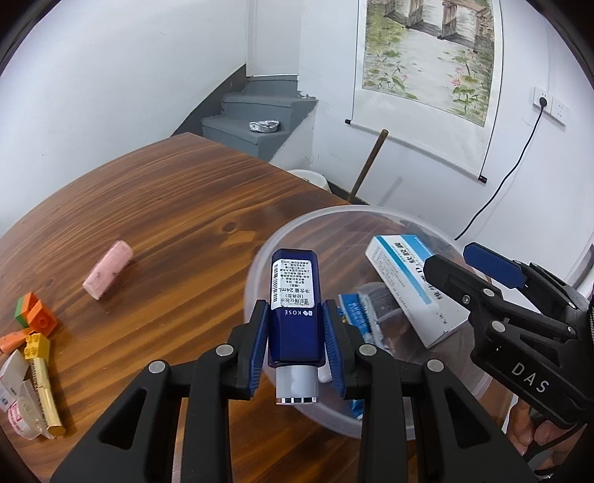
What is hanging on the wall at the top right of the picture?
A painted scroll.

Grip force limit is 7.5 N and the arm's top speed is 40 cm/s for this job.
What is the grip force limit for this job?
The grip force limit is 7.5 N.

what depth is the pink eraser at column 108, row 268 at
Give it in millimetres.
180

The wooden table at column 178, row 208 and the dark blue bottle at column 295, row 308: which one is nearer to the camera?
dark blue bottle

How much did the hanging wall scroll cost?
Can't tell from the photo.

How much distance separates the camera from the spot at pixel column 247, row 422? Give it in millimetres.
117

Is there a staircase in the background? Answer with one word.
Yes

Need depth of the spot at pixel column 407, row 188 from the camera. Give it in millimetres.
1038

